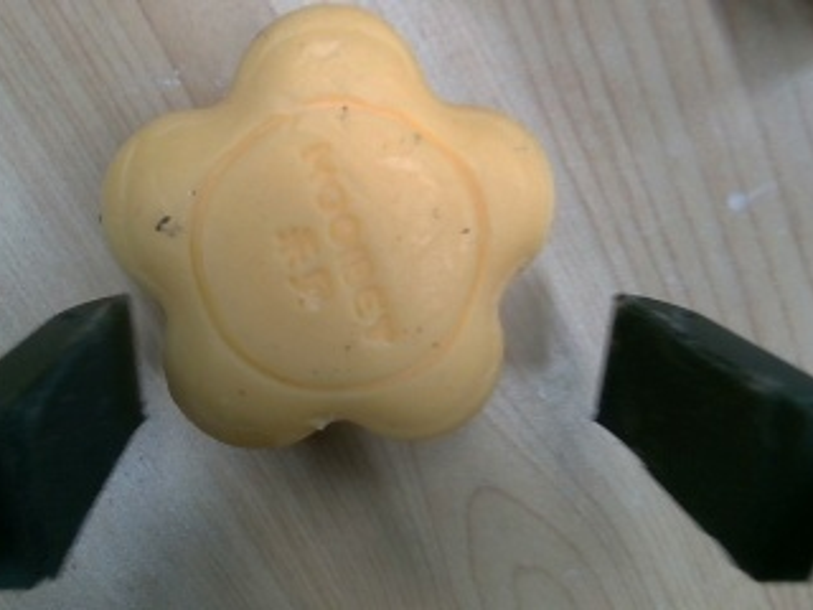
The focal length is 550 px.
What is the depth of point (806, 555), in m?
0.06
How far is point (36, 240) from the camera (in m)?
0.10
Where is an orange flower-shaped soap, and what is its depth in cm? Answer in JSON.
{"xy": [331, 230], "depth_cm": 6.3}
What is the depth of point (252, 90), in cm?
6.6
